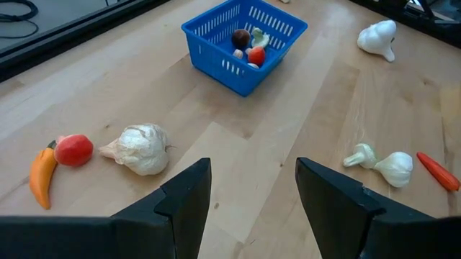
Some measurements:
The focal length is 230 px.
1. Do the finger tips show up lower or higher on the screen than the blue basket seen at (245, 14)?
The finger tips are lower in the photo.
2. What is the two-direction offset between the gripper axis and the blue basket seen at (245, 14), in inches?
To line the gripper up with the blue basket seen at (245, 14) in its own frame, it should move 0.4 inches right and 4.1 inches up.
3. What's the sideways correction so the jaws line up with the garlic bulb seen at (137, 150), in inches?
From here, 3.4 inches left.
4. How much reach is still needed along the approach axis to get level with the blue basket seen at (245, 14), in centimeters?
The blue basket seen at (245, 14) is 31.1 centimeters ahead.
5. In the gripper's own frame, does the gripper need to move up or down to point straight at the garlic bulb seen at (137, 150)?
In the end effector's frame, pointing straight at the garlic bulb seen at (137, 150) requires the gripper to move down.
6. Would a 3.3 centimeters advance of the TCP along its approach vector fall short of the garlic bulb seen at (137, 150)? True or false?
True
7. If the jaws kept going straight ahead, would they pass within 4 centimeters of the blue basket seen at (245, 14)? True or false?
False
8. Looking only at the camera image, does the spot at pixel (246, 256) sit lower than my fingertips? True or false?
True.
